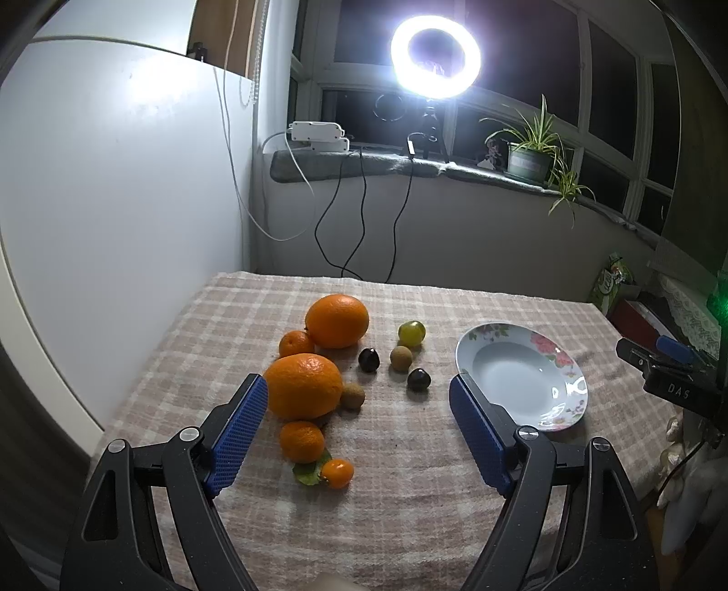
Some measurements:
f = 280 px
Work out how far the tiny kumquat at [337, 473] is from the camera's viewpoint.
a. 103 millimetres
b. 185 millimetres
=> b
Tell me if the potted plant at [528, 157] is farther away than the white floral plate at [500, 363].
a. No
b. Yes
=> b
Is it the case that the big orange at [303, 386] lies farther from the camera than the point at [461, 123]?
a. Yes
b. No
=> b
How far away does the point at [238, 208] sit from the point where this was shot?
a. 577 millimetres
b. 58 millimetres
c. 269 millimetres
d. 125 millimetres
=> a
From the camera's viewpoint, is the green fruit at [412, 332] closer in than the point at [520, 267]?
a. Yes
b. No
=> a
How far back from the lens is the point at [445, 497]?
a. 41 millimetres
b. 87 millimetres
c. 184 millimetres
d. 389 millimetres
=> c
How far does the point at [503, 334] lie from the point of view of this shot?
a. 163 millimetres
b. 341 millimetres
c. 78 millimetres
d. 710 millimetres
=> b
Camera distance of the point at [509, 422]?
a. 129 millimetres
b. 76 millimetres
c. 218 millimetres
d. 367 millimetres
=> b
